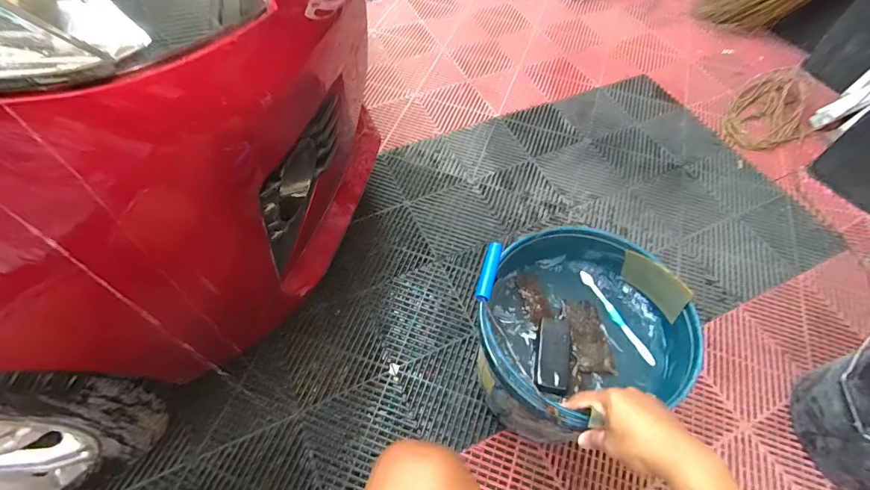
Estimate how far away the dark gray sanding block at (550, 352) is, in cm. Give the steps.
Opposite edges: (557, 319), (550, 394)
Actual size parallel to the image plane ~ 11.1 cm
Size in the image = sqrt((557 - 550)**2 + (394 - 319)**2) = 75 px
Focal length ~ 420 px
Distance = focal length * actual size / size in the image = 420 * 11.1 / 75 = 62.2 cm
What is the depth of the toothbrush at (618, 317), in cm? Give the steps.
Opposite edges: (580, 270), (654, 366)
Actual size parallel to the image plane ~ 19.9 cm
Size in the image = sqrt((654 - 580)**2 + (366 - 270)**2) = 121 px
Distance = focal length * actual size / size in the image = 420 * 19.9 / 121 = 69.1 cm
